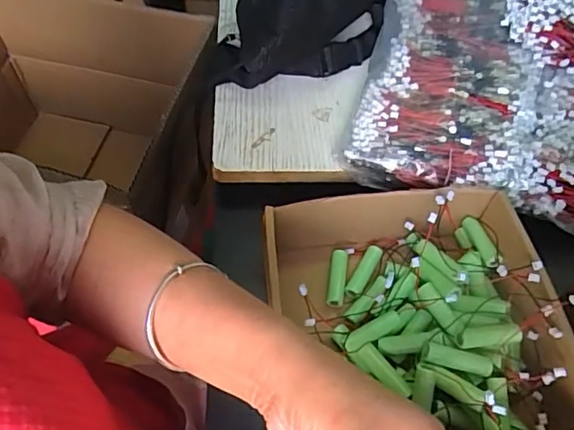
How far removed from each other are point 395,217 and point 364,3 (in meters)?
0.25

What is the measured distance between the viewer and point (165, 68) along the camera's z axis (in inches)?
30.91

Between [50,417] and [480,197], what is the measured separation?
0.36m

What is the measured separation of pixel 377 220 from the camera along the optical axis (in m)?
0.47

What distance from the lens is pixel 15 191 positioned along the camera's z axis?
12.00 inches

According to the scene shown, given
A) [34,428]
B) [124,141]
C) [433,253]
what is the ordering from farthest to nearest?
[124,141] → [433,253] → [34,428]

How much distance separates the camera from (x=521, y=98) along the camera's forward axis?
0.48m

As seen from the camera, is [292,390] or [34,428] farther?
[292,390]

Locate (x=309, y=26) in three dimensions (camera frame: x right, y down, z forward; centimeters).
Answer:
(2.1, -17.8, 51.1)

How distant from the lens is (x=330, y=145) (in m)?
0.51

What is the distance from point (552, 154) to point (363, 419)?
1.083 feet

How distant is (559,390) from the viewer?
37.4cm

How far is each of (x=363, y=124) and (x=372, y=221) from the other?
85 mm

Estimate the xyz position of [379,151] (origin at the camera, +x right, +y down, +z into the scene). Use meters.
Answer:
(0.081, -0.055, 0.470)

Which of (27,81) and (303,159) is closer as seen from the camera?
(303,159)

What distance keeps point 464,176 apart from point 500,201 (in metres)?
0.04

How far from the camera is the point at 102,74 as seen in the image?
32.96 inches

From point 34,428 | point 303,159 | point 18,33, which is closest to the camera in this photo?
point 34,428

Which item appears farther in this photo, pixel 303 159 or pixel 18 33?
pixel 18 33

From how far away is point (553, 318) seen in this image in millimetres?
382

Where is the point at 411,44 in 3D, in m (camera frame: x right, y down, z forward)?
(0.119, -0.163, 0.516)

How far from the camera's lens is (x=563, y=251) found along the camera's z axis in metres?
0.48

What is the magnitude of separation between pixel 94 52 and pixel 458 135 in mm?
572
